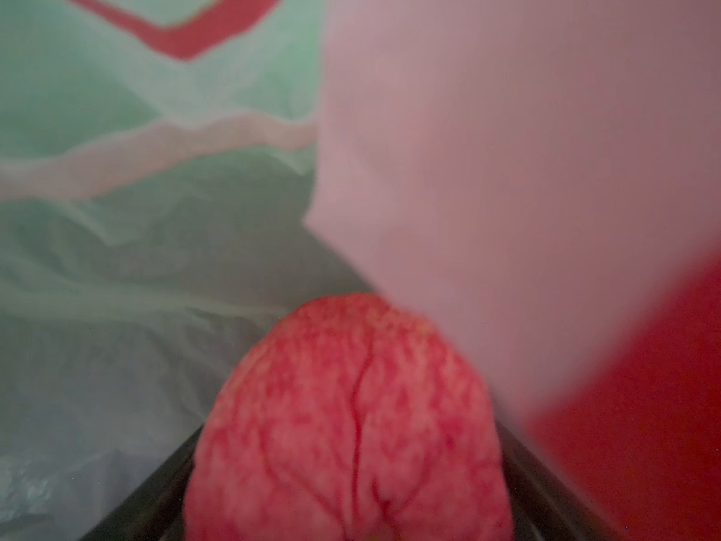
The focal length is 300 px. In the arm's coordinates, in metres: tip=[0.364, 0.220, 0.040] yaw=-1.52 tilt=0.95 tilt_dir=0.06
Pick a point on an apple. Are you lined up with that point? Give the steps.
Apple: pixel (348, 375)
Going straight down, the gripper lands at: (336, 441)
Error right in the image ≈ 0.003 m
Error up in the image ≈ 0.012 m
Image right, in the arm's axes = (cos(yaw), sin(yaw)) = (cos(-1.52), sin(-1.52)) = (0.051, -0.999)
Image up, in the arm's axes = (-sin(yaw), cos(yaw)) = (0.999, 0.051)
Move = error right × image right + error up × image up = 0.003 × (0.051, -0.999) + 0.012 × (0.999, 0.051) = (0.012, -0.002) m
Target = tip + move = (0.364, 0.220) + (0.012, -0.002) = (0.376, 0.218) m
Distance to move = √(0.012² + (-0.002)²) = 0.012 m
Lined up (within 0.02 m)? 0.012 < 0.02, so yes
